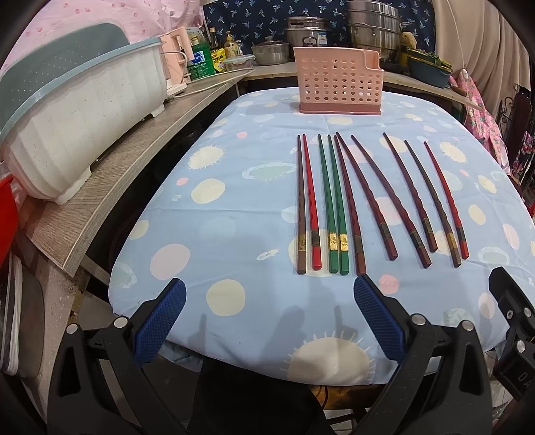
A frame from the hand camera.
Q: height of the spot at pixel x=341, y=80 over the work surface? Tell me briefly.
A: Its height is 74 mm.
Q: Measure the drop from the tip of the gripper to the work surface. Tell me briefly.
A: The tips are 43 mm up.
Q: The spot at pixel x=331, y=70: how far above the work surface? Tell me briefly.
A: Its height is 96 mm.
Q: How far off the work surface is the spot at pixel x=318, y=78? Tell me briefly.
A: Its height is 77 mm.
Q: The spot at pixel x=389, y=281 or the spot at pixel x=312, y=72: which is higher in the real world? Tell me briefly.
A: It's the spot at pixel x=312, y=72.
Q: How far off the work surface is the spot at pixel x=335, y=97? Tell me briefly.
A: Its height is 35 mm.
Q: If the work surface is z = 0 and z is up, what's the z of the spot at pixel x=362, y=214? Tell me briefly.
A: It's 0 mm up.
